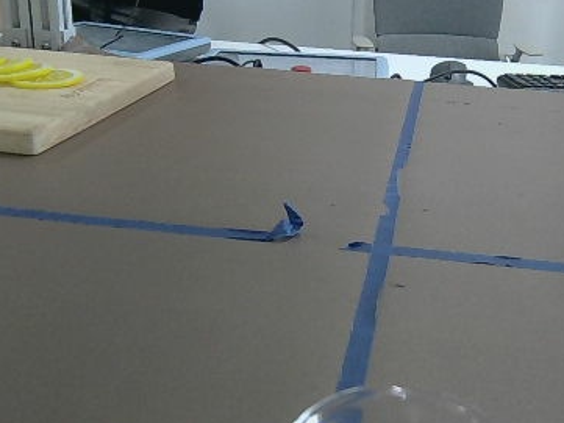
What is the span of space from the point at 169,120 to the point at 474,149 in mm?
240

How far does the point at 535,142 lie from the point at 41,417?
0.424m

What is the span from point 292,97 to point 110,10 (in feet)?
4.000

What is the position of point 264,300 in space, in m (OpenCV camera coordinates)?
(-0.007, 0.040, 0.328)

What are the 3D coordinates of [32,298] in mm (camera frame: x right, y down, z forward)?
(-108, 38, 329)

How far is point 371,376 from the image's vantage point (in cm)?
27.7

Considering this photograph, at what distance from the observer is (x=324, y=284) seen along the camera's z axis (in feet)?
1.121

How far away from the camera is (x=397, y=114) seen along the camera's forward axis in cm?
61.6

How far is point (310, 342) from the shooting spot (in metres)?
0.298

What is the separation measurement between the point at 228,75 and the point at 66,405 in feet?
1.678

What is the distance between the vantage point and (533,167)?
1.631ft

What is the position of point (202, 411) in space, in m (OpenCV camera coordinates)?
(-0.027, 0.070, 0.259)

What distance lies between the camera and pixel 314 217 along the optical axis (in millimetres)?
415

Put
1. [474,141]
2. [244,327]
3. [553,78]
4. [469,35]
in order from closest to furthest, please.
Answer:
[244,327], [474,141], [553,78], [469,35]

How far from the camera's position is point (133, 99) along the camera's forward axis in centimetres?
61.9

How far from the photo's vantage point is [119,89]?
600mm

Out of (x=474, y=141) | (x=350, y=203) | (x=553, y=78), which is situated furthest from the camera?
(x=553, y=78)

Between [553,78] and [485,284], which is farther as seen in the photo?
[553,78]

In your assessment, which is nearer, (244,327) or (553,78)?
(244,327)

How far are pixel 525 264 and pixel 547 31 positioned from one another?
2.345 m

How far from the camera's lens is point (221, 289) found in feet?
1.111

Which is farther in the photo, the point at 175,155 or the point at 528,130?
the point at 528,130

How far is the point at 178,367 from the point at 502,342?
132mm
